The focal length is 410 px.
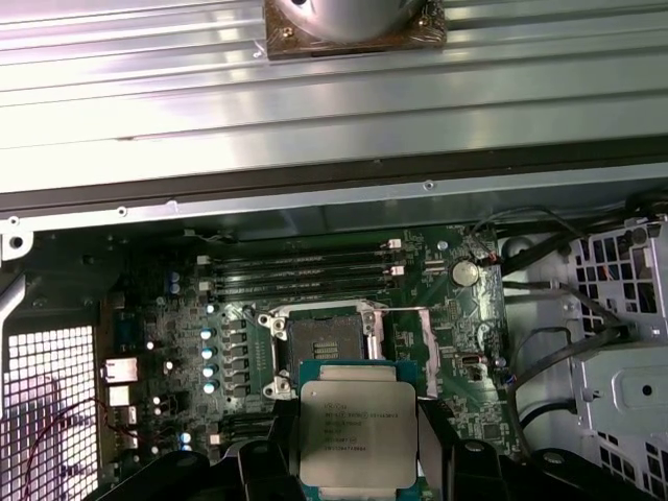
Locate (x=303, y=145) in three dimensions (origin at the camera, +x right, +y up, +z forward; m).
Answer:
(-0.027, 0.098, 0.366)

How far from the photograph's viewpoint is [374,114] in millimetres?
367

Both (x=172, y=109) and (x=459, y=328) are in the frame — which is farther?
(x=172, y=109)

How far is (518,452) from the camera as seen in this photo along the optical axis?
0.313 metres

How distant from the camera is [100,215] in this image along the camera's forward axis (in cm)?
18.4

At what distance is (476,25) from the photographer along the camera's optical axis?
1.216 feet

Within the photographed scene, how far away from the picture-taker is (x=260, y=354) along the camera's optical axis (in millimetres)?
324

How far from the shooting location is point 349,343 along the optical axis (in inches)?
12.61

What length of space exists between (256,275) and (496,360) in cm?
19.9

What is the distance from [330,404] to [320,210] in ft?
0.429

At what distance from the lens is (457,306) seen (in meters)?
0.325

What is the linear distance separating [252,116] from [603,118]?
310mm

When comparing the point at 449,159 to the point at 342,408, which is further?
the point at 449,159

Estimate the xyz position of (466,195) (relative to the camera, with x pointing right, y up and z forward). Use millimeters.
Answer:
(60, 27, 189)

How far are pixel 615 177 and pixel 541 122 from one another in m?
0.205

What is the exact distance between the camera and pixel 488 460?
0.100m

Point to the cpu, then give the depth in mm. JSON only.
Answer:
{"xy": [357, 433], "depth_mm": 146}

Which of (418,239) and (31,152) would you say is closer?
(418,239)

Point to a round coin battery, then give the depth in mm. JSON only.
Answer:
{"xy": [464, 272], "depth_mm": 321}
